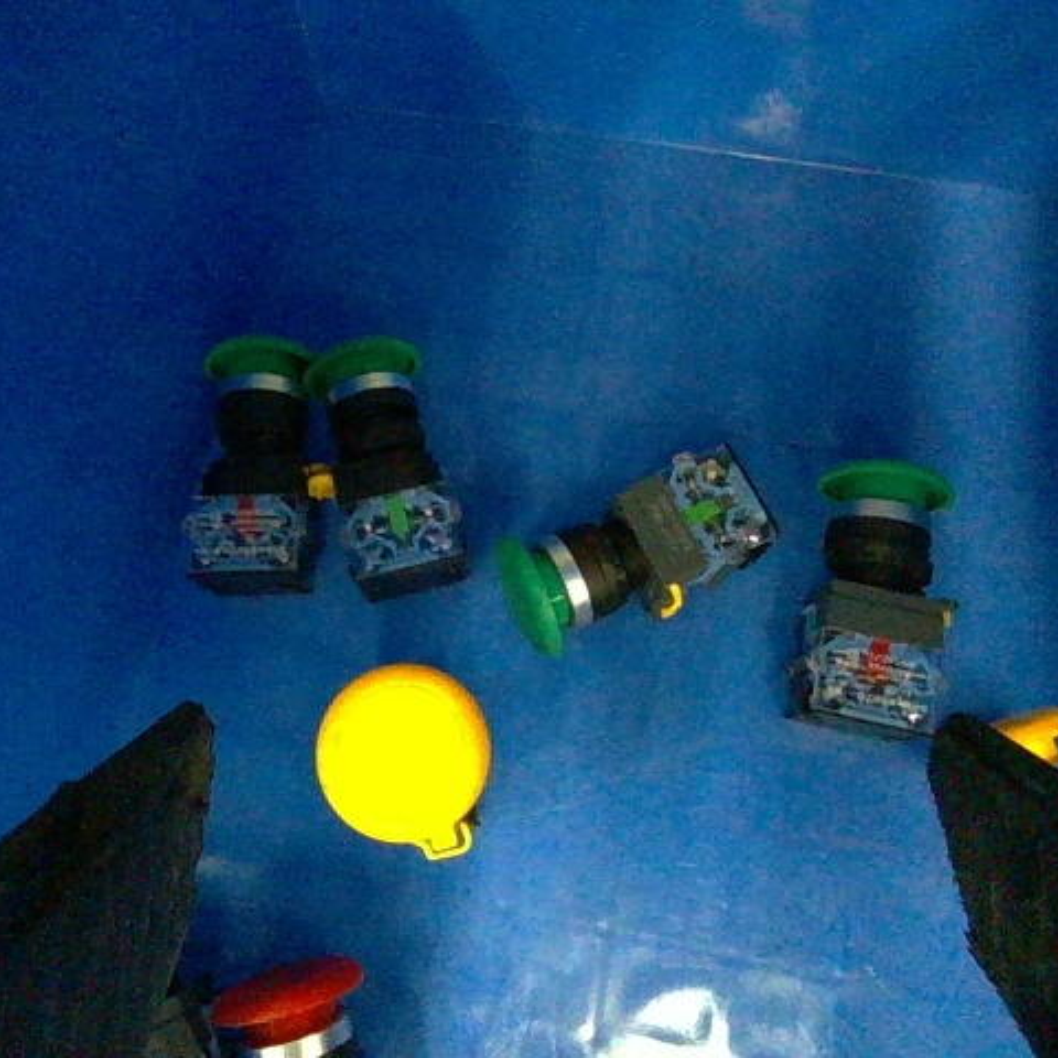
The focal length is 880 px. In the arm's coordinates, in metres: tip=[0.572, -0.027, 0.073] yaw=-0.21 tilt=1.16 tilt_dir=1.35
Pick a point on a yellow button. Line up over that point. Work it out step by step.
Yellow button: pixel (404, 754)
Spot straight below the gripper: (473, 987)
Offset right in the picture ≈ -0.020 m
Offset up in the picture ≈ 0.032 m
Picture right, in the arm's axes = (cos(yaw), sin(yaw)) = (cos(-0.21), sin(-0.21)) = (0.978, -0.208)
Picture up, in the arm's axes = (-sin(yaw), cos(yaw)) = (0.208, 0.978)
Move = offset right × picture right + offset up × picture up = -0.020 × (0.978, -0.208) + 0.032 × (0.208, 0.978) = (-0.013, 0.035) m
Target = tip + move = (0.572, -0.027) + (-0.013, 0.035) = (0.559, 0.008) m
Length of the move = √((-0.013)² + 0.035²) = 0.037 m
Lined up before the move (within 0.02 m)? 0.037 ≥ 0.02, so no
